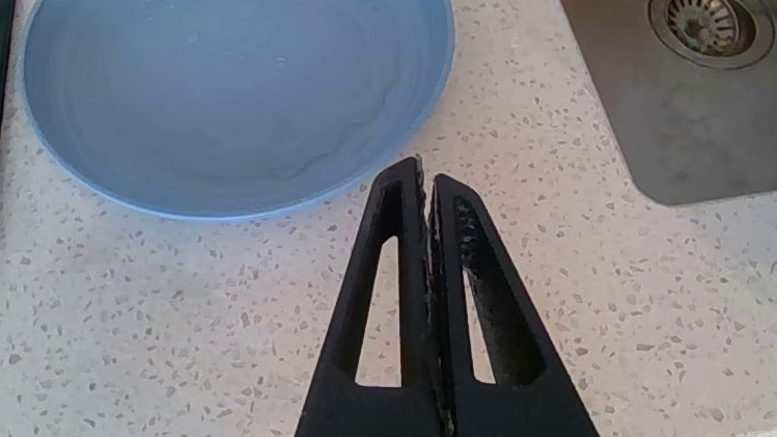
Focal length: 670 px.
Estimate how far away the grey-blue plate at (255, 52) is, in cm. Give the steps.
Physical span ≈ 21.1 cm
Edge pixels: (20, 64), (453, 43)
Span in pixels = √((453 − 20)² + (64 − 43)²) = 434 px
Depth = focal length × physical span ÷ span in pixels = 670 × 21.1 ÷ 434 = 32.6 cm
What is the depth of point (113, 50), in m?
0.36
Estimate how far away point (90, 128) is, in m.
0.33
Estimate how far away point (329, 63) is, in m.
0.35
